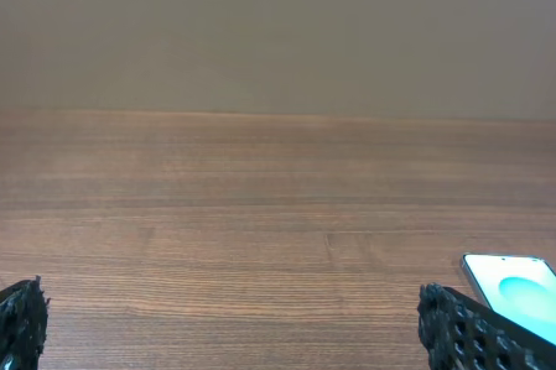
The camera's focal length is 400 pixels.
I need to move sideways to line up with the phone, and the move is 22.3 centimeters to the right.
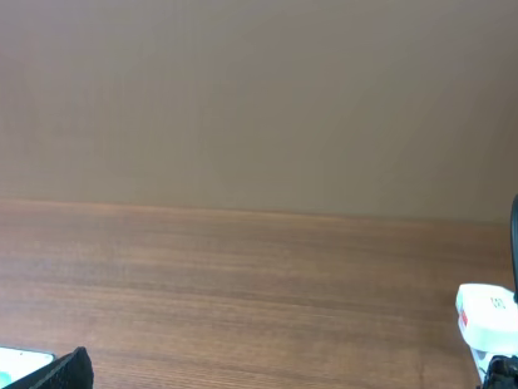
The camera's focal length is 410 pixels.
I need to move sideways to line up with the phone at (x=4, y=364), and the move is 24.2 centimeters to the left.
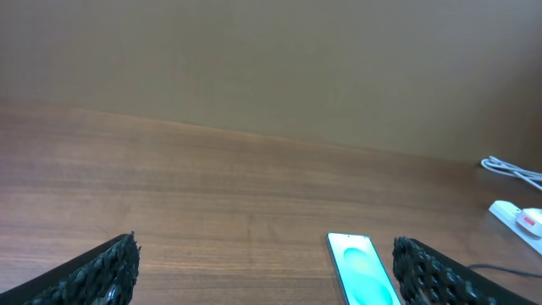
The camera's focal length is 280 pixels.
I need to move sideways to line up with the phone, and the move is 12.0 centimeters to the right.
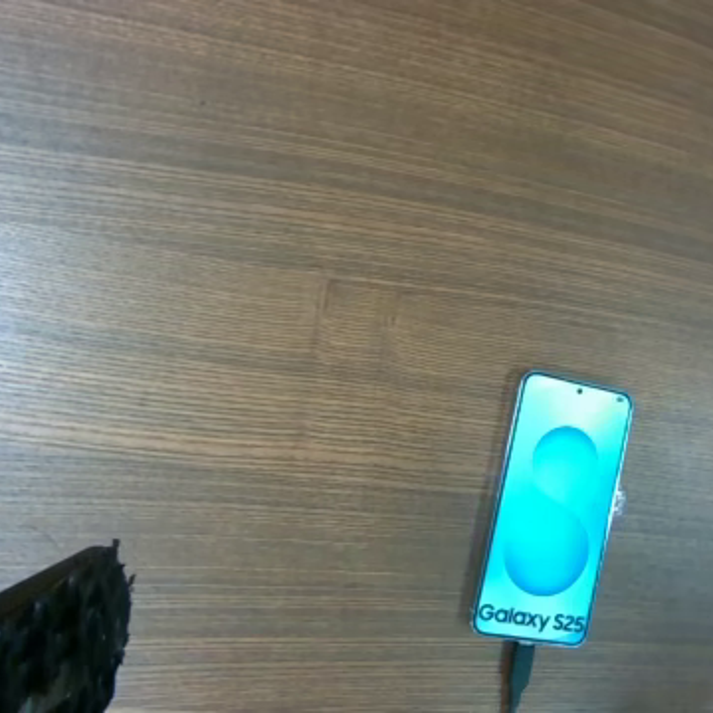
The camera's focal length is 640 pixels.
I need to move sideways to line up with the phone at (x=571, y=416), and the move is 7.4 centimeters to the right.
